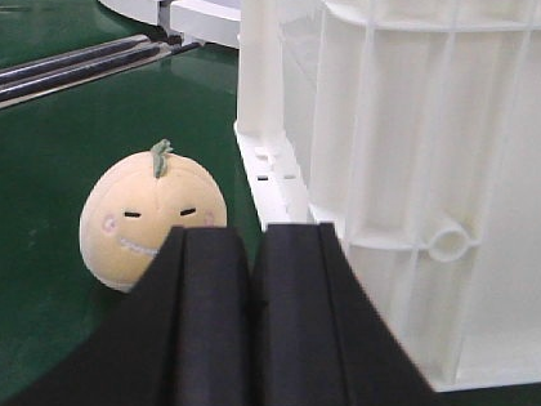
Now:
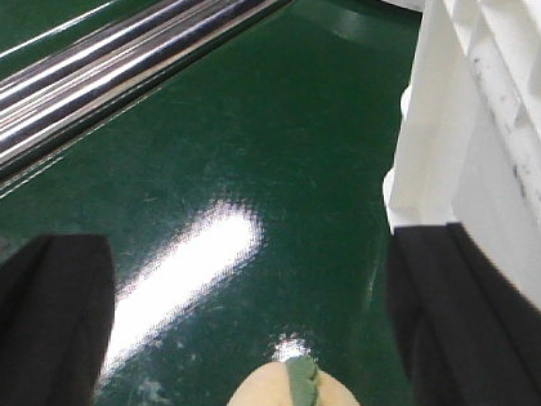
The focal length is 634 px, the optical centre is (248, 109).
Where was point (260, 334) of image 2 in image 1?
hidden
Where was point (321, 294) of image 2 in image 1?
hidden
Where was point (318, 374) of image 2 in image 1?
[171, 154]
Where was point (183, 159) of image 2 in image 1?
[78, 121]
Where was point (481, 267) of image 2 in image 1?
on the gripper
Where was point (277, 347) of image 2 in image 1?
hidden
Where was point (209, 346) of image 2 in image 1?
hidden
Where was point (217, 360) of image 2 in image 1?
hidden
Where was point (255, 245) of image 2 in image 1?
hidden
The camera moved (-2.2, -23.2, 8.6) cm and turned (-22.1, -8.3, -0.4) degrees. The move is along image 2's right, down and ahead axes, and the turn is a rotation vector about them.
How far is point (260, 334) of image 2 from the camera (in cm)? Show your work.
In image 1: hidden, so can't triangulate
Depth by eye ≈ 34.6 cm
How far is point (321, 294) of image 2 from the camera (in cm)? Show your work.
In image 1: hidden, so can't triangulate
Depth by eye ≈ 36.0 cm
